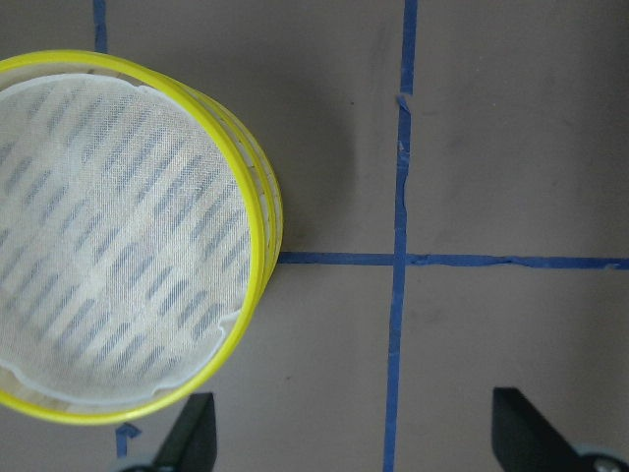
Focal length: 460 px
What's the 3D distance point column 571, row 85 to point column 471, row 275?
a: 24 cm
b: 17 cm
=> b
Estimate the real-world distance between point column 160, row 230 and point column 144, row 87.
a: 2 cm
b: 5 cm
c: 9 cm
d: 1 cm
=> c
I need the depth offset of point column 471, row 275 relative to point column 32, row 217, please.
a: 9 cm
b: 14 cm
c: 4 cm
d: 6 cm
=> a
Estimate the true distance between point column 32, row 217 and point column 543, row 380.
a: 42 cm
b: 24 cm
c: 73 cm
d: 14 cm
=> a
